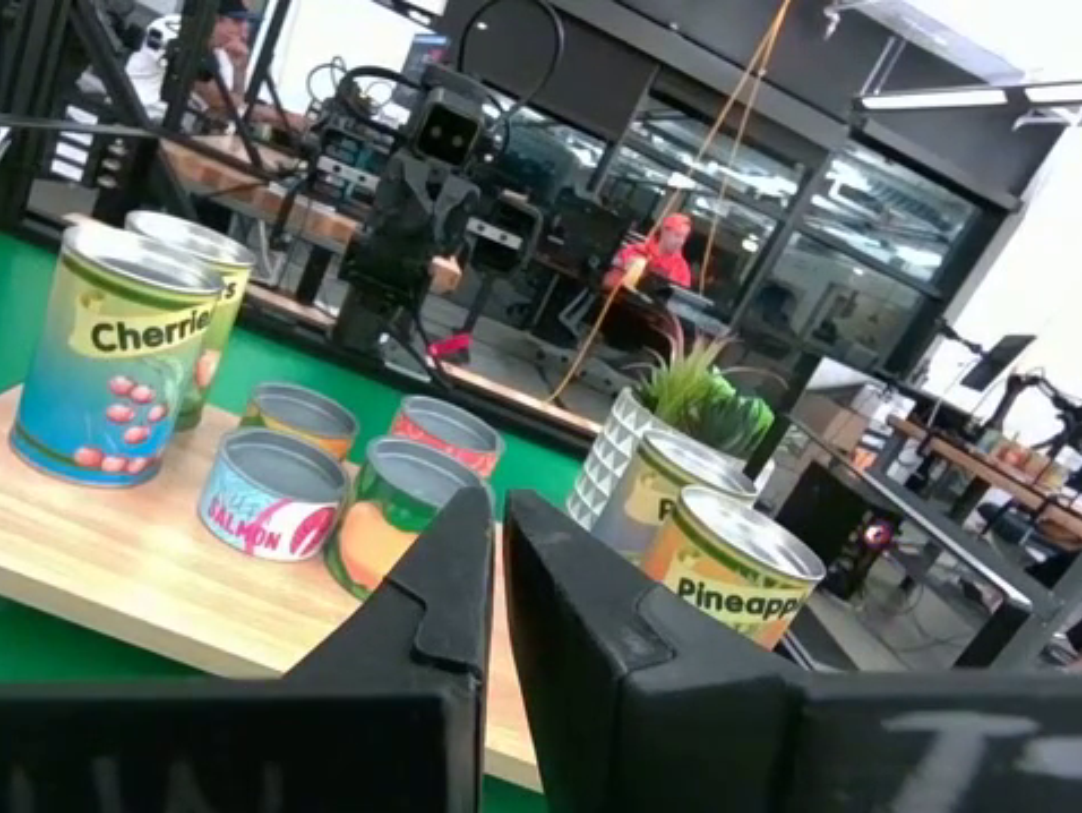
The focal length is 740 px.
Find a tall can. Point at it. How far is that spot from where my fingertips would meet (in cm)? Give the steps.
Where the fingertips would meet: pixel (512, 527), depth ≈ 10.9 cm
Tall can: pixel (730, 562), depth ≈ 32.5 cm
Ahead = object depth - fingertip depth = 32.5 - 10.9 = 21.6 cm
Right of the fingertips ≈ 11.7 cm
Down from the fingertips ≈ 5.3 cm
Total distance = √(ahead² + right² + down²) = √(21.6² + 11.7² + 5.3²) = 25.1 cm
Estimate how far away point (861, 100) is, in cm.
414.3
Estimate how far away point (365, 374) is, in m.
0.890
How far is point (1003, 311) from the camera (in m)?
4.210
